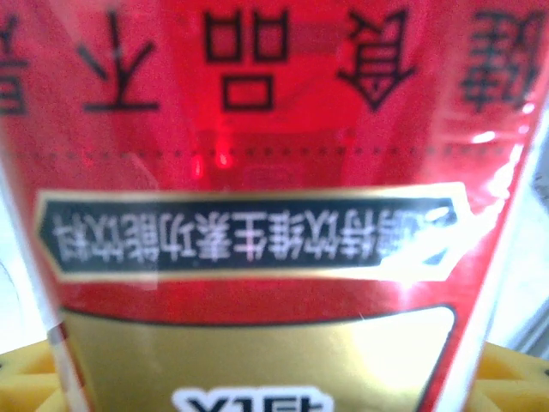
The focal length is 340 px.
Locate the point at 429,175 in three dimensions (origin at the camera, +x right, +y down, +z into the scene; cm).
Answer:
(2.2, -0.5, 4.6)

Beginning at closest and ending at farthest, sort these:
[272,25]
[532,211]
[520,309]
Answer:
1. [272,25]
2. [520,309]
3. [532,211]

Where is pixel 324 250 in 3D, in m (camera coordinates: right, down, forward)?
(0.008, 0.006, 0.048)

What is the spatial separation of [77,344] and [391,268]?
5.1 cm

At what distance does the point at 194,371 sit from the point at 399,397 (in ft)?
0.110

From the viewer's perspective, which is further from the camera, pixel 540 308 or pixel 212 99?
pixel 540 308

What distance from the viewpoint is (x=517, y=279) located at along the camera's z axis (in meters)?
0.449

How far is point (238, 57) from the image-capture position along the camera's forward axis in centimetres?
4.2

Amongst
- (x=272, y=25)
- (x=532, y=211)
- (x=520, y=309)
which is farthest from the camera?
(x=532, y=211)

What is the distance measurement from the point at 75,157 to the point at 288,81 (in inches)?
1.18

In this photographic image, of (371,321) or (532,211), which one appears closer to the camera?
(371,321)

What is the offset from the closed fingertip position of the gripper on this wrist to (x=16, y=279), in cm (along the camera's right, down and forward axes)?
(-22.0, 2.7, 19.6)

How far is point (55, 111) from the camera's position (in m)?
0.044

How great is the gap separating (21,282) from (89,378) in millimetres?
301

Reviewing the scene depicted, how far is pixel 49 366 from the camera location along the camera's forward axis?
0.066m

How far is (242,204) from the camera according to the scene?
4.6cm

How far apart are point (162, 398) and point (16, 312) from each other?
0.310 m

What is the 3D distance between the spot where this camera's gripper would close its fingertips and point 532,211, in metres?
0.538

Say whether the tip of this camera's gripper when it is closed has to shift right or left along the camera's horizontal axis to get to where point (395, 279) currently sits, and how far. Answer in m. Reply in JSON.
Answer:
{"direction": "right", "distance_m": 0.018}

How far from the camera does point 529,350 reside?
1.442 feet

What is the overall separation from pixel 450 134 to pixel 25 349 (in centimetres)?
8.8

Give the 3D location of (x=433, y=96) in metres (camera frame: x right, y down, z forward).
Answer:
(0.021, -0.015, 0.043)

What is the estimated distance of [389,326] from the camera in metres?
0.051

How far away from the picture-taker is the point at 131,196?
4.6 centimetres

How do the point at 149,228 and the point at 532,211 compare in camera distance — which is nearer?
the point at 149,228

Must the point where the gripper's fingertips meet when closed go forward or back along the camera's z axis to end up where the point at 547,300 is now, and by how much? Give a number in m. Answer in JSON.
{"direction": "forward", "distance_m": 0.365}

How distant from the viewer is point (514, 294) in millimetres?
442
